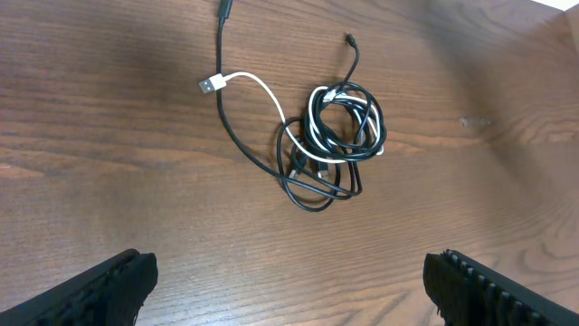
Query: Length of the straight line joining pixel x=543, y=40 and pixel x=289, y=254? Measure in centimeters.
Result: 80.4 cm
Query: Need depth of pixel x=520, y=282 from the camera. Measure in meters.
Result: 0.469 m
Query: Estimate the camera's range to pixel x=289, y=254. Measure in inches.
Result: 12.4 in
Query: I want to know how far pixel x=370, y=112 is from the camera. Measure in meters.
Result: 0.360 m
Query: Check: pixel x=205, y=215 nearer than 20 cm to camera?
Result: No
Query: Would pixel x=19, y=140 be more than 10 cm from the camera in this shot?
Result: Yes
